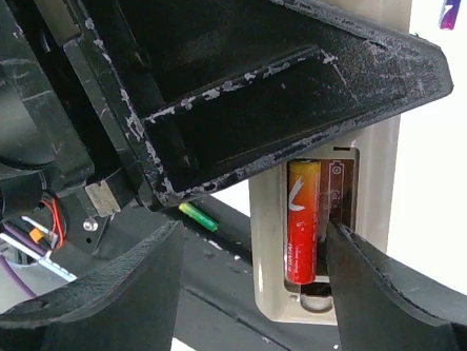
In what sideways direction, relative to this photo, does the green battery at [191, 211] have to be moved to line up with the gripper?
right
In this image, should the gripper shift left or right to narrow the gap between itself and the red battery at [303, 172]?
right
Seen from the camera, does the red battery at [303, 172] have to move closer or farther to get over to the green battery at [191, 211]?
farther
